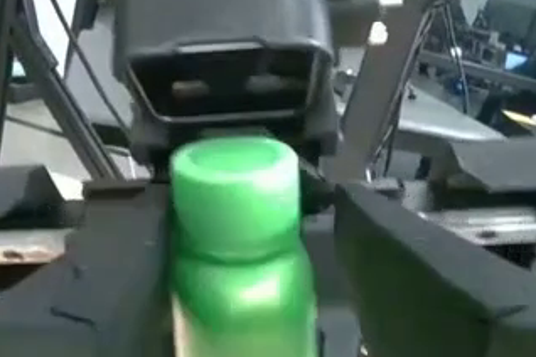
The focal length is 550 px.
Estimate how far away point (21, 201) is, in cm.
15.0
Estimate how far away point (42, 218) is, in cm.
15.8
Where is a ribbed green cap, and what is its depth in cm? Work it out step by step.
Location: (235, 177)
Endpoints: (172, 197), (299, 197)
Span in the image = 299 − 172 = 127 px
Actual span ≈ 2.2 cm
Distance = focal length × actual span ÷ span in the image = 550 × 2.2 ÷ 127 = 9.5 cm
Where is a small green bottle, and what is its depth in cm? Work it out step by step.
Location: (241, 266)
Endpoints: (173, 279), (311, 272)
Span in the image = √((311 − 173)² + (279 − 272)²) = 138 px
Actual span ≈ 2.5 cm
Distance = focal length × actual span ÷ span in the image = 550 × 2.5 ÷ 138 = 10.0 cm
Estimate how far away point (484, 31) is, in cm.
334.3
